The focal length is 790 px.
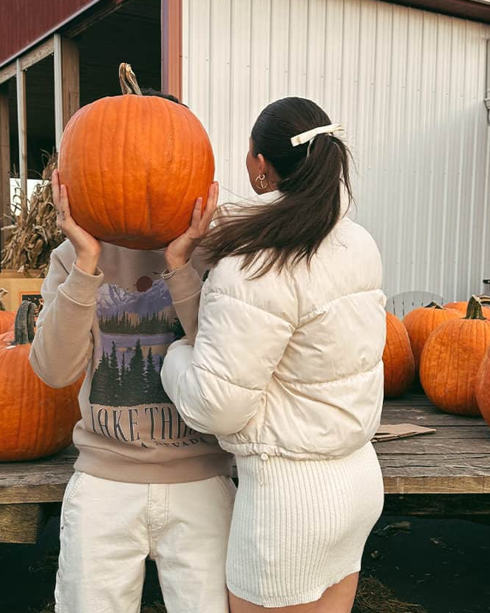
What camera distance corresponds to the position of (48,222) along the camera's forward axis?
318 inches

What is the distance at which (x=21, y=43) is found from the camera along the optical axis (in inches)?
421

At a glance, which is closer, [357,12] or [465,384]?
[465,384]

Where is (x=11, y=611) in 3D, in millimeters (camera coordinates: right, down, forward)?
(-1041, 1356, 3420)

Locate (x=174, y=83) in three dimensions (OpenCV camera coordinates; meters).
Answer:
(-0.63, -1.96, 7.05)

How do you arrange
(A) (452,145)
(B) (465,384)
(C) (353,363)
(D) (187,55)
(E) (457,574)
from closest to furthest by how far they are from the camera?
(C) (353,363) < (B) (465,384) < (E) (457,574) < (D) (187,55) < (A) (452,145)

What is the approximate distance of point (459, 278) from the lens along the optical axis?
910 cm

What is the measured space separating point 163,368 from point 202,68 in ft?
19.2

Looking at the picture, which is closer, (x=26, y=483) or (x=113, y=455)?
(x=113, y=455)

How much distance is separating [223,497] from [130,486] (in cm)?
24

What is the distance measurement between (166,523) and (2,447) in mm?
807

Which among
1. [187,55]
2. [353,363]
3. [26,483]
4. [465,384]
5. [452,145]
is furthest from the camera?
[452,145]

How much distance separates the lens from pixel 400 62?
27.6 feet

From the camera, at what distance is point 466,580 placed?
3.79 metres

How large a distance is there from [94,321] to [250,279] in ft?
1.67

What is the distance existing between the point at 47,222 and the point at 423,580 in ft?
18.5

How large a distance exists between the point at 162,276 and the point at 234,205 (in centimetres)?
23

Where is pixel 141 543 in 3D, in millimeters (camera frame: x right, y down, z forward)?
(-247, 563, 1842)

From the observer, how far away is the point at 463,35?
878cm

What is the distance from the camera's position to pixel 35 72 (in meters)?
11.8

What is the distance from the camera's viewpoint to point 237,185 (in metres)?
7.58

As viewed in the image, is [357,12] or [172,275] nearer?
[172,275]

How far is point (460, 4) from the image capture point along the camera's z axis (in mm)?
8304
